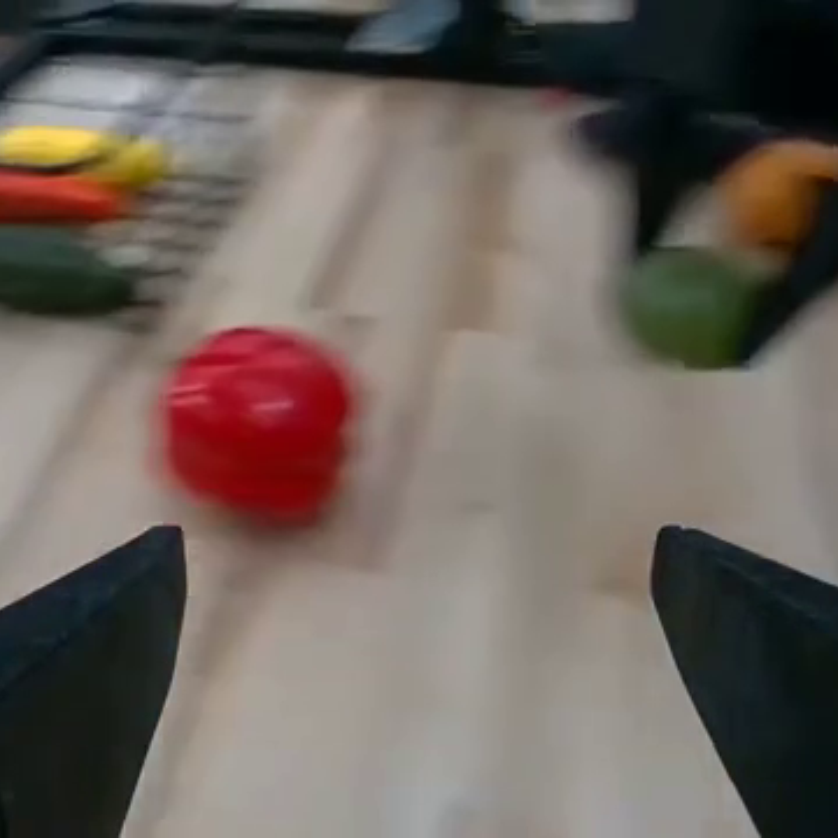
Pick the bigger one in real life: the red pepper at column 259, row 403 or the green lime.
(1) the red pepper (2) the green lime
1
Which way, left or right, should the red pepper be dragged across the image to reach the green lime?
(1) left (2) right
2
